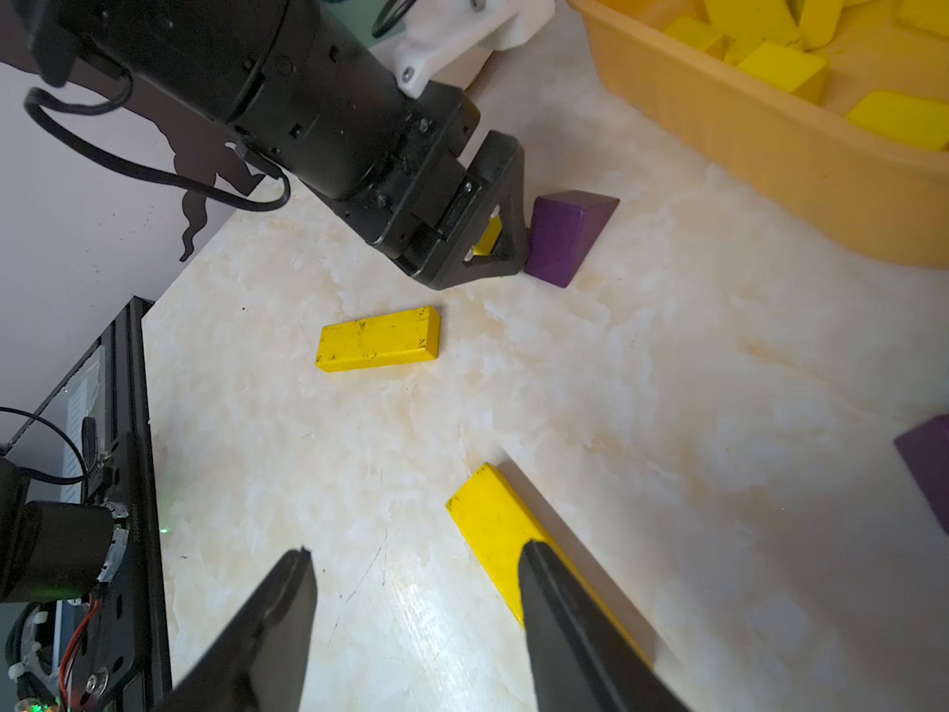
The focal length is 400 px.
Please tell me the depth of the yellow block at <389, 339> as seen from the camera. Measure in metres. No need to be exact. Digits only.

0.25

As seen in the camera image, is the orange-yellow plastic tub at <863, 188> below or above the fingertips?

Above.

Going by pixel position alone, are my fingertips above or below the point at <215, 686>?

Above.

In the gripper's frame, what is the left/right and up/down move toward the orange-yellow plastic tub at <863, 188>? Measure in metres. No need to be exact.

0.15 right; 0.07 up

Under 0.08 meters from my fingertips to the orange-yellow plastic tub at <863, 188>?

No.

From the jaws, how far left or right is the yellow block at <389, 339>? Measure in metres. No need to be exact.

0.02 left

